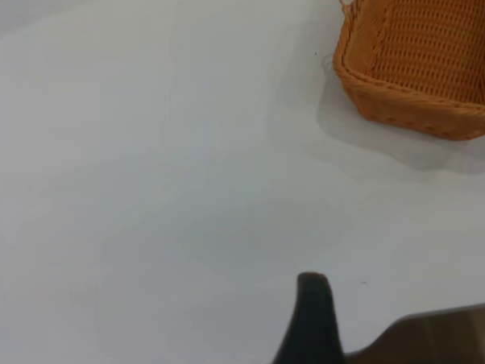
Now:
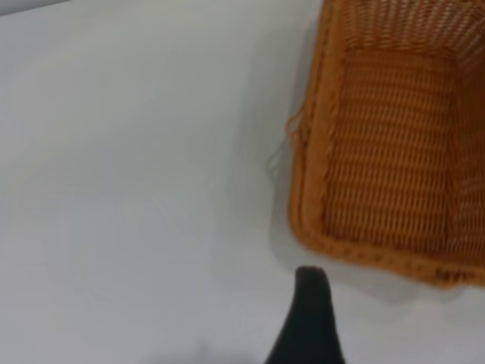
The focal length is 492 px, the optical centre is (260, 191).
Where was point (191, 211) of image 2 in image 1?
[252, 84]
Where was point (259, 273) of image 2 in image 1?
[304, 134]
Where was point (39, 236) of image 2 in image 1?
[129, 88]
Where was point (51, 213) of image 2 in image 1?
[140, 74]
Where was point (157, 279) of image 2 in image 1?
[217, 129]
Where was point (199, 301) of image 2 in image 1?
[249, 148]
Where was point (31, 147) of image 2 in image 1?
[132, 28]
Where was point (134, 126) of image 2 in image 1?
[215, 20]
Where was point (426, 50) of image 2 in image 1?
out of view
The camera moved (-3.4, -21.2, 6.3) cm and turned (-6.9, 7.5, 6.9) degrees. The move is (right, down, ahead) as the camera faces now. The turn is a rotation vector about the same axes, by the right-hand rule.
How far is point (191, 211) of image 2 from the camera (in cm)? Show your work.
In image 1: (252, 84)
Lens distortion: small
With the camera's turn undone = (252, 84) rotated by (6.9, -7.5, -6.9) degrees = (169, 24)
Parallax in y = 24 - 211 = -187 px
Pixels from centre = 24 - 191 = -167 px
Depth = (focal length · move down - pixels from centre · move ahead) / parallax = (492 · (-21.2) - (-167) · 6.3) / (-187) = (-10430.4 - (-1052.1)) / (-187) = -9378.3 / (-187) = 50.2 cm
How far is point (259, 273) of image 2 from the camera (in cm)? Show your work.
In image 1: (304, 134)
Lens distortion: small
With the camera's turn undone = (304, 134) rotated by (6.9, -7.5, -6.9) degrees = (229, 72)
Parallax in y = 72 - 273 = -201 px
Pixels from centre = 72 - 191 = -119 px
Depth = (focal length · move down - pixels from centre · move ahead) / parallax = (492 · (-21.2) - (-119) · 6.3) / (-201) = (-10430.4 - (-749.7)) / (-201) = -9680.7 / (-201) = 48.2 cm
